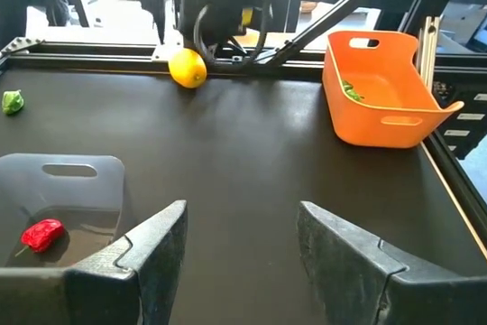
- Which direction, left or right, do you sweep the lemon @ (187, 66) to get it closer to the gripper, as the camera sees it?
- right
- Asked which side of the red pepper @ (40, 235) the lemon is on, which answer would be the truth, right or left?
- right
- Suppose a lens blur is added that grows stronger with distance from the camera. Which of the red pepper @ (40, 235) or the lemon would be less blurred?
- the red pepper
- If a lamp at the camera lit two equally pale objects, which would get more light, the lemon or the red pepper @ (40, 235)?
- the red pepper
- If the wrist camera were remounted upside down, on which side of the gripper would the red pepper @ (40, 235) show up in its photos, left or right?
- right
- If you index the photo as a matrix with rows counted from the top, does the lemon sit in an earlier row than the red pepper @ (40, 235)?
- yes
